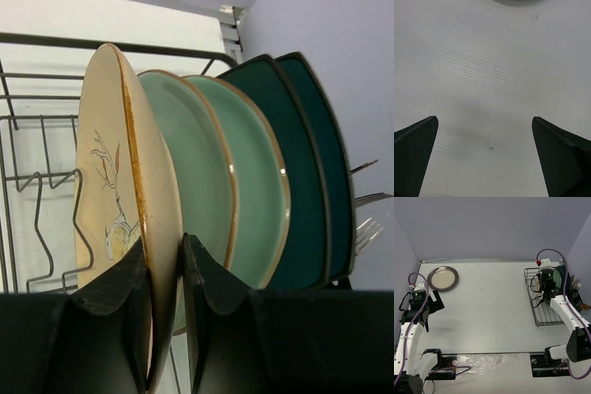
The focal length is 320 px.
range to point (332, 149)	228 mm
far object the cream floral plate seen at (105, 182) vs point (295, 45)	point (295, 45)
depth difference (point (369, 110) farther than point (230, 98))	148 mm
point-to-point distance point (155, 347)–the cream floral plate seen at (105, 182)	128 mm
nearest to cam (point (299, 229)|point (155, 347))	point (155, 347)
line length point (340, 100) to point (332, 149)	208 mm
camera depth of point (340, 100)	401 mm
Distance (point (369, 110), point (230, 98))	226 mm
